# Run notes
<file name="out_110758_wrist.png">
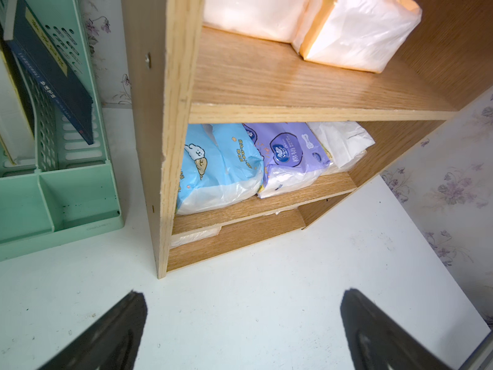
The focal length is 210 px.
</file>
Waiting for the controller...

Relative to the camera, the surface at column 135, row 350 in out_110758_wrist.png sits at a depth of 8.7 cm.
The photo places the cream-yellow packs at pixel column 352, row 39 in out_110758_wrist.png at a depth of 15.0 cm.
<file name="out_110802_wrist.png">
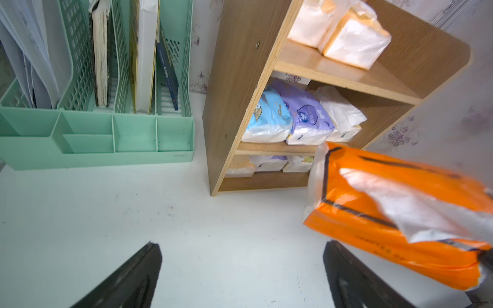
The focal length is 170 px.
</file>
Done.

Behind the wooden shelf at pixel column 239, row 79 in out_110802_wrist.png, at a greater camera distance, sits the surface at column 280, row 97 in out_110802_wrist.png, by 8.9 cm.
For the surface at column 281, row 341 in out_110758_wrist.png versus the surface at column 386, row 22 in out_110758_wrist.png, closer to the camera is the surface at column 386, row 22 in out_110758_wrist.png.
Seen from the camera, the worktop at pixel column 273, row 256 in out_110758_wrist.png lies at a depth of 42.5 cm.
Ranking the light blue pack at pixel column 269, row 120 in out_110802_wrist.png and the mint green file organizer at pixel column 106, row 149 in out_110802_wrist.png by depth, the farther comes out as the mint green file organizer.
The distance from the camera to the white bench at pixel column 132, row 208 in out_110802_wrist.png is 35.0 cm.
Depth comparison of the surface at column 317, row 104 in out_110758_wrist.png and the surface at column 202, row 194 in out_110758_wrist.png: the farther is the surface at column 202, row 194 in out_110758_wrist.png.
